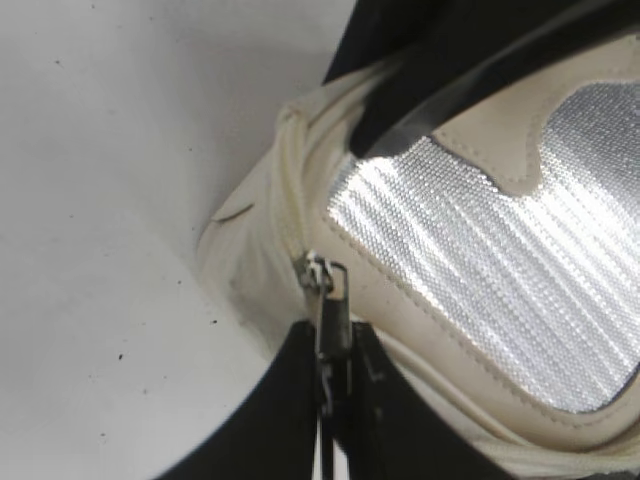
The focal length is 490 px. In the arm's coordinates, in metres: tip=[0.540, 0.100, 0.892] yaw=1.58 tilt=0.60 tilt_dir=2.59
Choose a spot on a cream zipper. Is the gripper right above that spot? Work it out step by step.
Cream zipper: pixel (293, 216)
Where the gripper would land: (233, 326)
Offset right in the image ≈ -0.014 m, ignoring height (the point only appears right of the landing spot because of the viewpoint)
Offset up in the image ≈ 0.036 m
Image right, in the arm's axes = (cos(yaw), sin(yaw)) = (cos(1.58), sin(1.58)) = (-0.009, 1.000)
Image up, in the arm's axes = (-sin(yaw), cos(yaw)) = (-1.000, -0.009)
Move = offset right × image right + offset up × image up = -0.014 × (-0.009, 1.000) + 0.036 × (-1.000, -0.009) = (-0.036, -0.014) m
Goal = tip + move = (0.540, 0.100) + (-0.036, -0.014) = (0.504, 0.086) m
Length of the move = √((-0.036)² + (-0.014)²) = 0.039 m
Lined up (within 0.02 m)? 0.039 ≥ 0.02, so no
